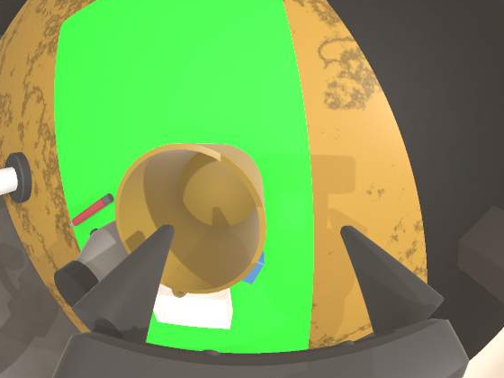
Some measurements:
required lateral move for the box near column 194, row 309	left
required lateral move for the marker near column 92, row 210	left
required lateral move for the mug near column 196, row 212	left
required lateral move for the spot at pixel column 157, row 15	left
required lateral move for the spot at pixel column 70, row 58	left
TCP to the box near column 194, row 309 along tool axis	37 mm
